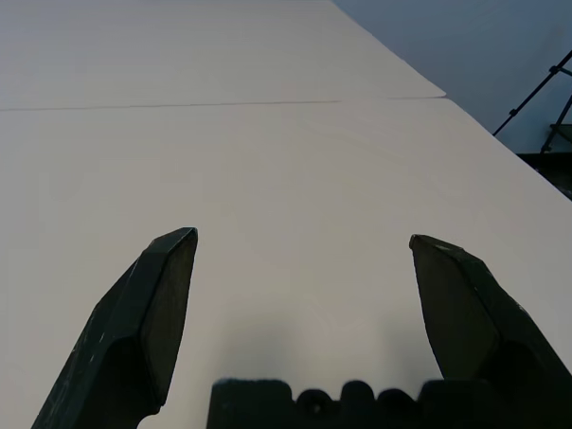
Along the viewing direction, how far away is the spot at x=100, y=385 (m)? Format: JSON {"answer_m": 0.065}
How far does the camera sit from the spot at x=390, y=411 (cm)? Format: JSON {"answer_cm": 6.1}
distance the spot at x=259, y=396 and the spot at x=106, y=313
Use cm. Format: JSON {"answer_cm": 3.9}
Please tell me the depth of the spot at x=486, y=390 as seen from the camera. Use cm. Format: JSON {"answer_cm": 6.1}
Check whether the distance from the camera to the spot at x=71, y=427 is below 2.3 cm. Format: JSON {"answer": false}
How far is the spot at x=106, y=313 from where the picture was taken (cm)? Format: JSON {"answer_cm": 7.8}
